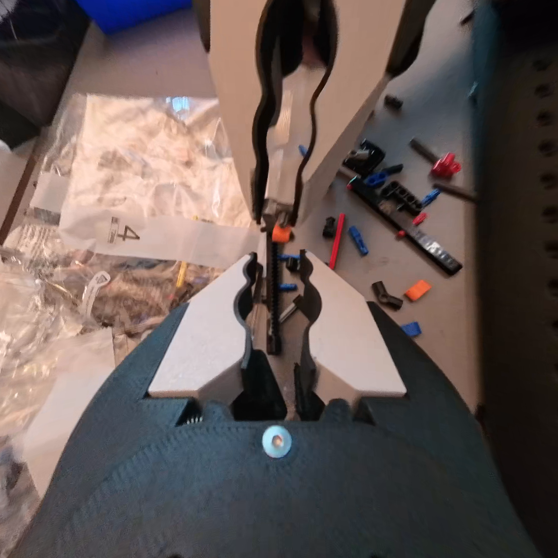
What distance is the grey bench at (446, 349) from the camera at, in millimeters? 152 millimeters or so.
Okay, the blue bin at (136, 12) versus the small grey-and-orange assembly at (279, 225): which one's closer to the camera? The nearer one is the small grey-and-orange assembly.
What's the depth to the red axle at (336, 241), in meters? It's 0.182 meters away.
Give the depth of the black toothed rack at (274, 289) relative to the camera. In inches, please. The black toothed rack at (274, 289) sits about 7.2 inches away.
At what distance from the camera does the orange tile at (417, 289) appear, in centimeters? About 15.9 centimeters from the camera.
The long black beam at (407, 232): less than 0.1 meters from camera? No
